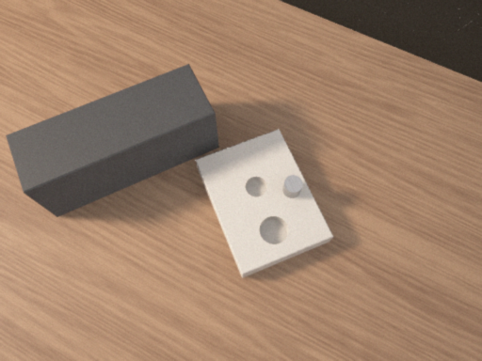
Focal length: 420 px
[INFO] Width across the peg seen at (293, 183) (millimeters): 12
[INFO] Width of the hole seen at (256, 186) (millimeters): 14
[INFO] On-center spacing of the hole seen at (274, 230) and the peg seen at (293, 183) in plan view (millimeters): 29
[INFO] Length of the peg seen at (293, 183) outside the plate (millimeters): 11
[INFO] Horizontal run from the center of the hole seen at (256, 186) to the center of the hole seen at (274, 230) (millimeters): 31
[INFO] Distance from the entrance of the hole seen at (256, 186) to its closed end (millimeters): 7
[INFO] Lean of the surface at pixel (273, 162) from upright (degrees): 90
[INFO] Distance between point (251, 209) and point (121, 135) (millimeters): 91
